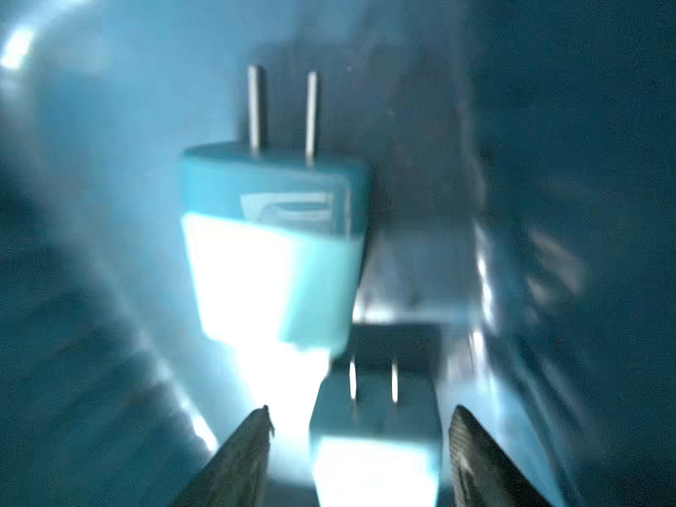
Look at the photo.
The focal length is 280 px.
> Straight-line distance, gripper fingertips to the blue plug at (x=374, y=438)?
11 millimetres.
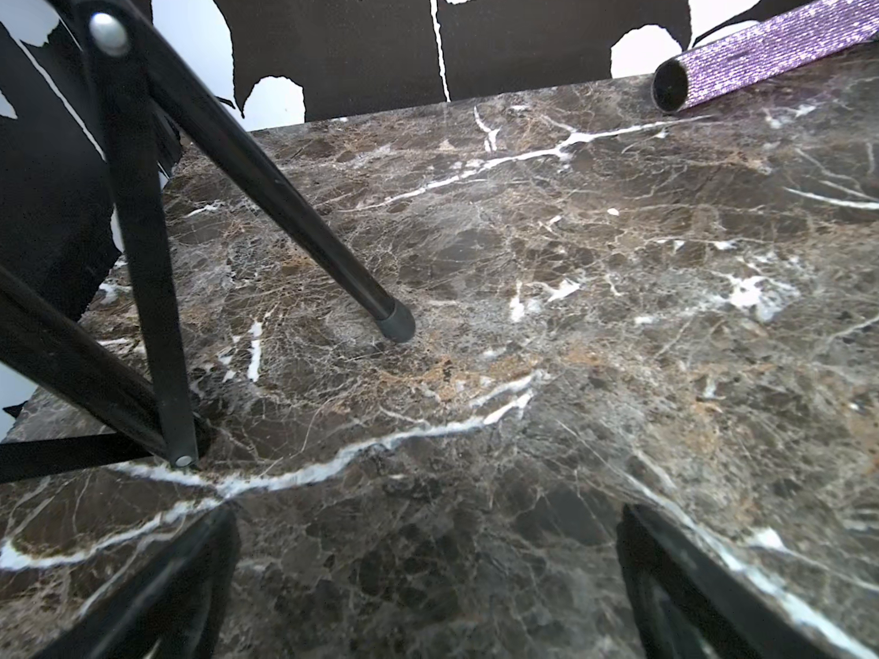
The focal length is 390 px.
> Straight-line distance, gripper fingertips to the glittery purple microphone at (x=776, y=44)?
408 millimetres.
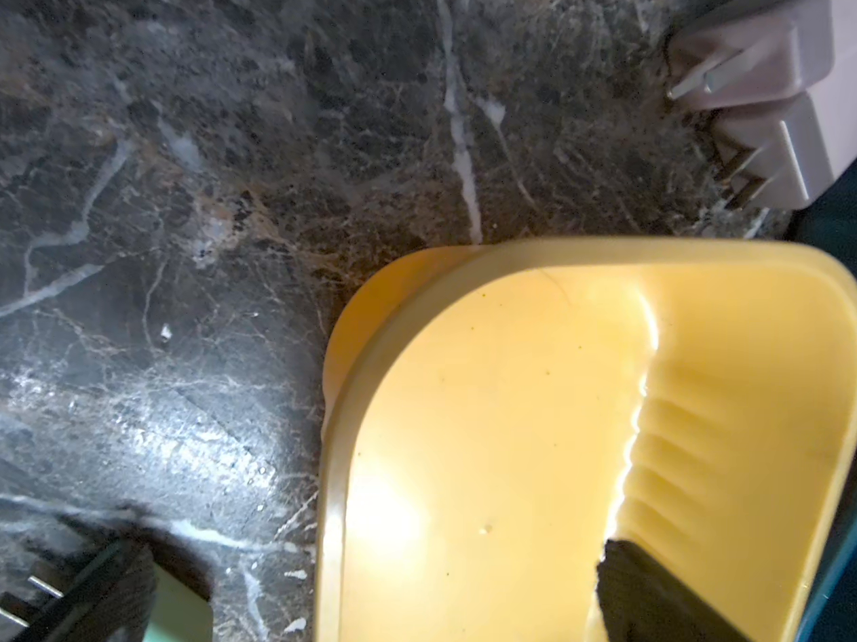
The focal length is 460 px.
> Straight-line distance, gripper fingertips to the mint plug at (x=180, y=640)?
91 millimetres.
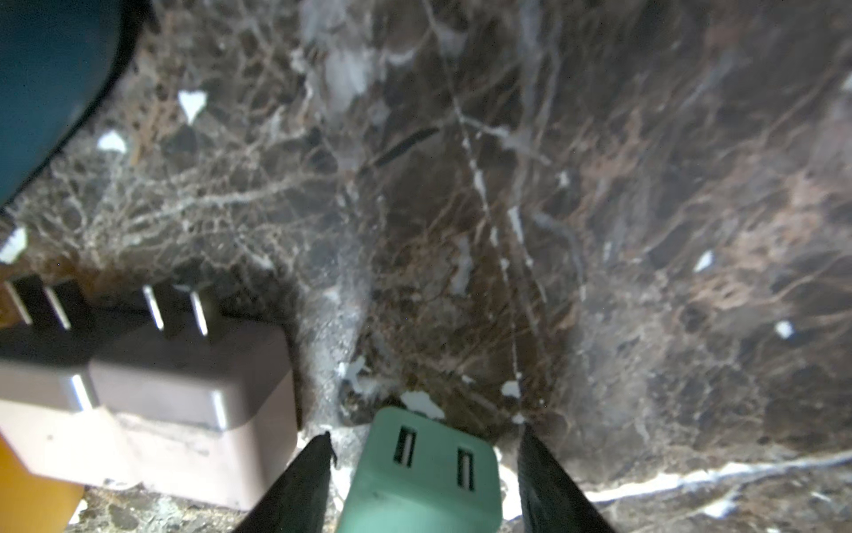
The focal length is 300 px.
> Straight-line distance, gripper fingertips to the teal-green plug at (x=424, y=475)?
17 millimetres.
